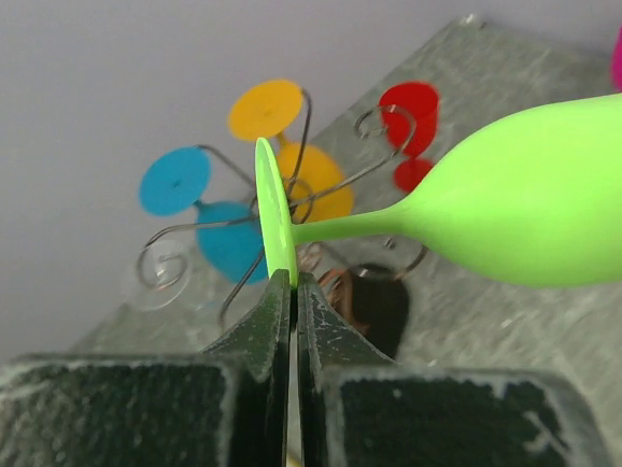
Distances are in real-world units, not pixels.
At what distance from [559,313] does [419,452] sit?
0.603 m

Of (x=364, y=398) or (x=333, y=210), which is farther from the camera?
(x=333, y=210)

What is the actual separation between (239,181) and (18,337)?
44.3cm

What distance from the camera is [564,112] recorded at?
0.522 feet

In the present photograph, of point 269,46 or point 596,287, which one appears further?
point 269,46

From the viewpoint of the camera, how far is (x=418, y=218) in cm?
16.5

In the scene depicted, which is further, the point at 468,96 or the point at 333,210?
the point at 468,96

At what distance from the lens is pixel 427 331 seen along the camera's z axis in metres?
0.580

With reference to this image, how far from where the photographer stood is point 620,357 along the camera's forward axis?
502mm

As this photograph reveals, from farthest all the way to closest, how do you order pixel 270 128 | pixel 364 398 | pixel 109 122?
1. pixel 109 122
2. pixel 270 128
3. pixel 364 398

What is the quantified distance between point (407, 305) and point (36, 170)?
0.531 m

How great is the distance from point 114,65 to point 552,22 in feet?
2.555

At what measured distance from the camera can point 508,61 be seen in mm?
796

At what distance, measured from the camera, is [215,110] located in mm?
662

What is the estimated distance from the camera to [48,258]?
618mm

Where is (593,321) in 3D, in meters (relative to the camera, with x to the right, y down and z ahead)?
(0.352, 0.109, 0.530)

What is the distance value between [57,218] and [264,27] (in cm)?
41.6

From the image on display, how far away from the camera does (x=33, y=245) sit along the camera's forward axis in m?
0.592

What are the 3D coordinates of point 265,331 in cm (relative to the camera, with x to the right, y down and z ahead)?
(-1.0, 2.1, 9.2)

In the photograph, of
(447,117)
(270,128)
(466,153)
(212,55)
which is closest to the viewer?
(466,153)

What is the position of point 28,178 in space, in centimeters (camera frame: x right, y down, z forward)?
(-37.1, -7.3, 53.7)

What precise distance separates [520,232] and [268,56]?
604 mm

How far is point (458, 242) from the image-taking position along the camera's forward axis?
0.166 metres
